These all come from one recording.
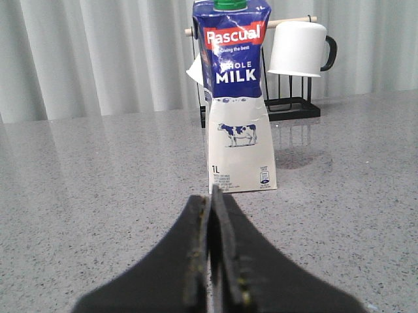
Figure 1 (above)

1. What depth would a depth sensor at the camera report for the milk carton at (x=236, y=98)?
30.5 centimetres
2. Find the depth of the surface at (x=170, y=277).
6.3 centimetres
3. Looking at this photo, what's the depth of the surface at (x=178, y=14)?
73.7 centimetres
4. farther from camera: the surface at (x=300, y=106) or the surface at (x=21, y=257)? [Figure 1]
the surface at (x=300, y=106)
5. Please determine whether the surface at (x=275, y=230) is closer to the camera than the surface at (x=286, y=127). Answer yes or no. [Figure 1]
yes
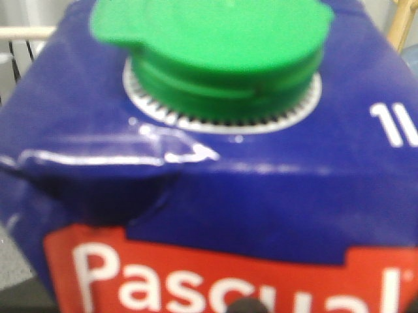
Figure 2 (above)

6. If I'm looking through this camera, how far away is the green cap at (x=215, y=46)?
3.3 centimetres
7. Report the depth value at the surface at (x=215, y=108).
3.4 centimetres
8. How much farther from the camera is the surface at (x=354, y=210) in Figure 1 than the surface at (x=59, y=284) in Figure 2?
27.1 centimetres
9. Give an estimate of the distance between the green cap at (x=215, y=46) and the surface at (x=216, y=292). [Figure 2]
2.6 centimetres
